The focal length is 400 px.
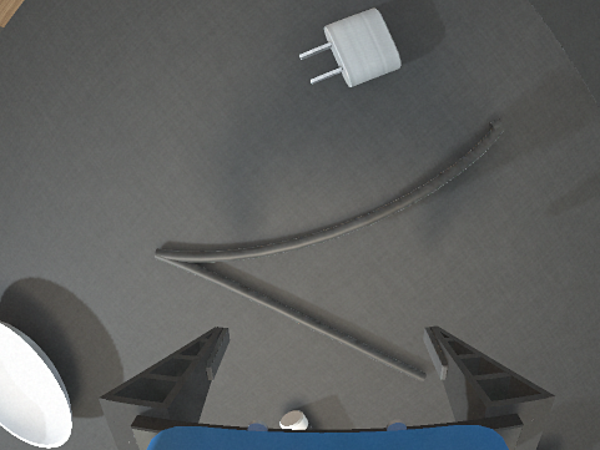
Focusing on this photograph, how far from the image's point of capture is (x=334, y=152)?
7.41 inches

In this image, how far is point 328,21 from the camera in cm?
17.4

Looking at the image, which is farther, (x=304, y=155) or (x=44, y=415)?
(x=44, y=415)

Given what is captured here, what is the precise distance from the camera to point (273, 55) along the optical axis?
0.179 meters

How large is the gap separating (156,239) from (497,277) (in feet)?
0.610

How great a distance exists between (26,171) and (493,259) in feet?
0.895

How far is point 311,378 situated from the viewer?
0.217 m

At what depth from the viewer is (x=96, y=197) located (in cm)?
19.9

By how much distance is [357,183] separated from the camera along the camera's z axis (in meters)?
0.191

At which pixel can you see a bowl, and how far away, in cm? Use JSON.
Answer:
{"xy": [15, 382], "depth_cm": 23.1}

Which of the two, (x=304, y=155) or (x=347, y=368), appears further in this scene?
(x=347, y=368)

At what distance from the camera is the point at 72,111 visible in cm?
18.9

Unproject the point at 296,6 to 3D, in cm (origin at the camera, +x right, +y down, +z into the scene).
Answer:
(-0.3, -10.6, 17.3)

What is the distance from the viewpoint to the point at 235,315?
210 millimetres

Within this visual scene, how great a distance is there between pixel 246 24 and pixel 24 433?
0.317 m

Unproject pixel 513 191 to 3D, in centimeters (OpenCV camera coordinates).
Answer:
(11.2, -1.8, 18.8)

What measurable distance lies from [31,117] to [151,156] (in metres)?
0.086

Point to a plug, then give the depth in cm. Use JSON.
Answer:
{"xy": [359, 47], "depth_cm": 16.0}
